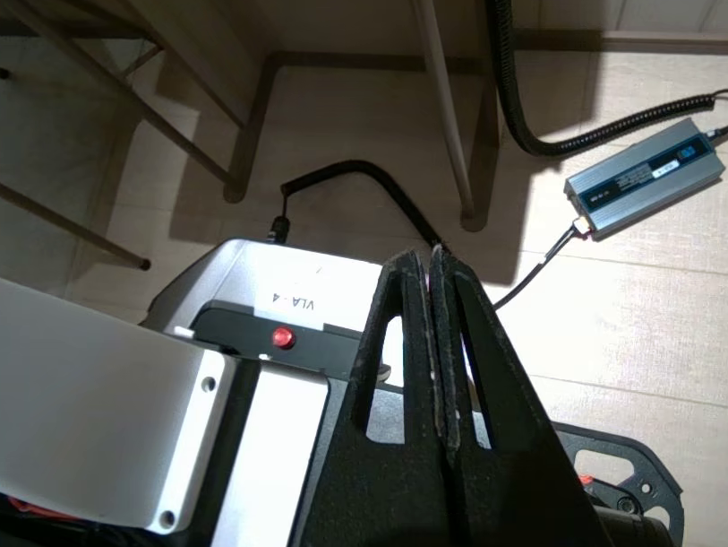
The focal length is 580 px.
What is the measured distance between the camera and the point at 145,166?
1237 mm

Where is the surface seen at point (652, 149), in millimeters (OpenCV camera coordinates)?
(464, -199, 909)

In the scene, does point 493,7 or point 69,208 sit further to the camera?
point 69,208

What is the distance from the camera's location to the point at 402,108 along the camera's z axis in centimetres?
110.9

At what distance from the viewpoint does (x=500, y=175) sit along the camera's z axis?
1026 mm

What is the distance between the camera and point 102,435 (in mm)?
341

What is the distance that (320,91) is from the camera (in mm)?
1165

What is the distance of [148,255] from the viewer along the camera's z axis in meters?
1.188

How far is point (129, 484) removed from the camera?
371mm

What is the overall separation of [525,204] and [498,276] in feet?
0.449

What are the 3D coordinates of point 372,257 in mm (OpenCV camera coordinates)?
(19, -29, 1059)

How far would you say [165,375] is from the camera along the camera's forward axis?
0.388 metres

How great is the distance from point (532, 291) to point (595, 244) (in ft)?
0.425

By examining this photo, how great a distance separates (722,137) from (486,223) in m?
0.401

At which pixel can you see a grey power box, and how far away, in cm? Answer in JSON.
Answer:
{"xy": [646, 178], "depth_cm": 90.9}

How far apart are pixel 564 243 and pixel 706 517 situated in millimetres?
468

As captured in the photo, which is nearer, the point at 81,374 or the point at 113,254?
the point at 81,374

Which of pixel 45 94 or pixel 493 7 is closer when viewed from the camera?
pixel 493 7
